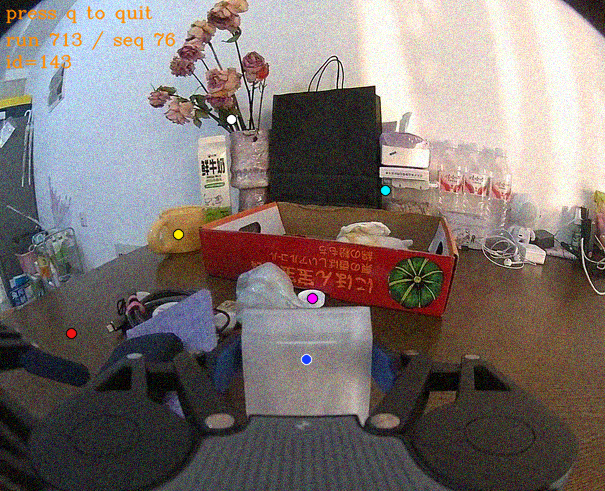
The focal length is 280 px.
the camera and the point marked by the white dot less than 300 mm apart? no
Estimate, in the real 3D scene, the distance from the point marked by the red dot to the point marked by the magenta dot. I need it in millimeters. 302 mm
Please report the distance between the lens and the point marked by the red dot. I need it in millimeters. 248 mm
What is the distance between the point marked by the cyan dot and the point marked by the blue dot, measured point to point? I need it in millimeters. 542 mm
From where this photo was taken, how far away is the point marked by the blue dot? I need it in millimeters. 115 mm
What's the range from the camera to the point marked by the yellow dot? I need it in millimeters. 487 mm
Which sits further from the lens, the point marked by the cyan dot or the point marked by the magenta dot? the point marked by the cyan dot
